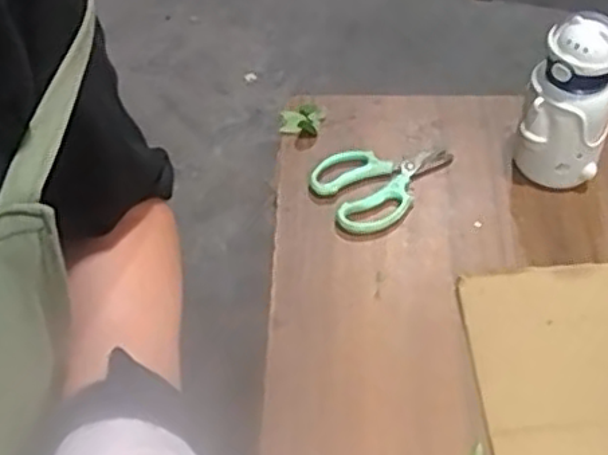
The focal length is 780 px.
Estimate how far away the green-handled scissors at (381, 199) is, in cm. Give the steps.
Opposite edges: (314, 167), (449, 165)
Actual size parallel to the image plane ≈ 14.3 cm
Apparent size = √((449 - 314)² + (167 - 165)²) = 135 px
Distance from the camera = focal length × actual size / apparent size = 780 × 14.3 / 135 = 82.6 cm
